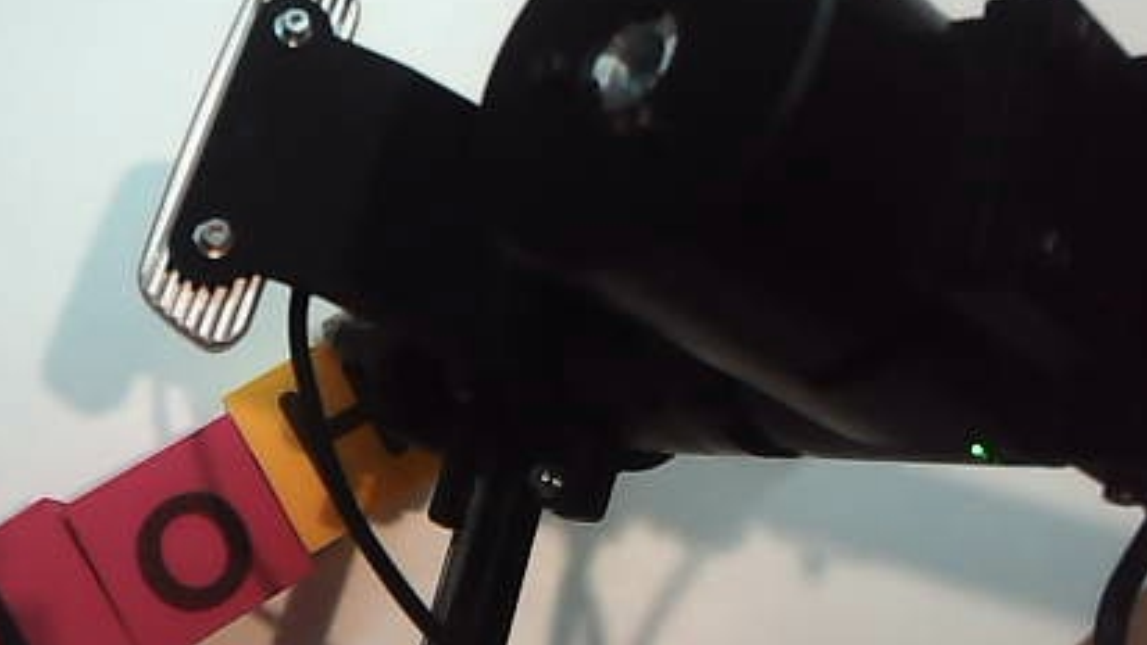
Q: If a cursor moved straight across the picture from right to left, would it pass the red block at column 187, row 537 before the orange block at column 384, row 476?
A: no
Q: If the picture were reflected across its vertical centre line, is the orange block at column 384, row 476 then to the left or right of the red block at column 187, row 537?
A: left
